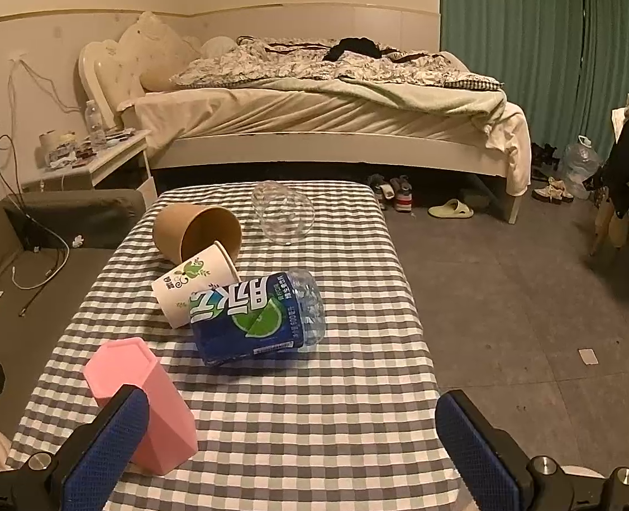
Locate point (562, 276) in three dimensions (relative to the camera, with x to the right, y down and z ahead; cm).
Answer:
(111.4, 6.3, 124.8)

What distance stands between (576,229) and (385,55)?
1598mm

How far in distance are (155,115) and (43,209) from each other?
2.577 feet

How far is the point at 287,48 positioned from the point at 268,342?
2.202 metres

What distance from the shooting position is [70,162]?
1.013 meters

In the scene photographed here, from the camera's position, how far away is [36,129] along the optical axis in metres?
1.001

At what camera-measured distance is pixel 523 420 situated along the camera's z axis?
0.722m

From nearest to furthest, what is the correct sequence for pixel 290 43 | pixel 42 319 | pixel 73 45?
1. pixel 42 319
2. pixel 73 45
3. pixel 290 43

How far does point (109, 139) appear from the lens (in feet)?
3.799

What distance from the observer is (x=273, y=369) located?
11.48 inches

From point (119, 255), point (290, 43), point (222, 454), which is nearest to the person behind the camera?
point (222, 454)

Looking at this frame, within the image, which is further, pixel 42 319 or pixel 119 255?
pixel 42 319

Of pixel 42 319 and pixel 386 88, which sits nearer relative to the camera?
pixel 42 319

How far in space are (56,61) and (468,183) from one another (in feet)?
7.334

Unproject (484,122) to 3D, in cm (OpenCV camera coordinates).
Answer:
(75.4, -60.7, 132.0)

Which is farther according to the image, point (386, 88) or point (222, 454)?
point (386, 88)

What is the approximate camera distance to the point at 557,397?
2.512 ft

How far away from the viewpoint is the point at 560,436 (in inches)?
26.09

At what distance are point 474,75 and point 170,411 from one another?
1714mm

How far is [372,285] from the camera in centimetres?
38.9

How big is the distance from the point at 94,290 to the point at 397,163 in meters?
1.363

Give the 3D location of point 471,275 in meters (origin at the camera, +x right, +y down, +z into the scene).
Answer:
(0.610, 0.065, 1.241)

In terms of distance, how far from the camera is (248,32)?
94.54 inches
